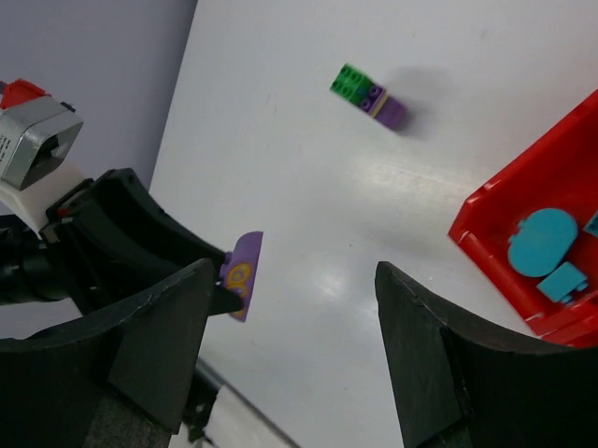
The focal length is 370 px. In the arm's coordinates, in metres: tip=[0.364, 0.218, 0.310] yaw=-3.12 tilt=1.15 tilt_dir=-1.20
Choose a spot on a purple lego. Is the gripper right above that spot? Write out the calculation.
Purple lego: pixel (242, 275)
Where the gripper would land: (476, 273)
Offset right in the picture ≈ -0.092 m
Offset up in the picture ≈ -0.003 m
Picture right, in the arm's axes = (cos(yaw), sin(yaw)) = (cos(-3.12), sin(-3.12)) = (-1.000, -0.022)
Picture up, in the arm's axes = (-sin(yaw), cos(yaw)) = (0.022, -1.000)
Move = offset right * picture right + offset up * picture up = -0.092 * (-1.000, -0.022) + (-0.003) * (0.022, -1.000) = (0.092, 0.005) m
Target = tip + move = (0.364, 0.218) + (0.092, 0.005) = (0.456, 0.223) m
Distance to move = sqrt(0.092^2 + 0.005^2) = 0.092 m
Lined up (within 0.02 m)? 0.092 >= 0.02, so no
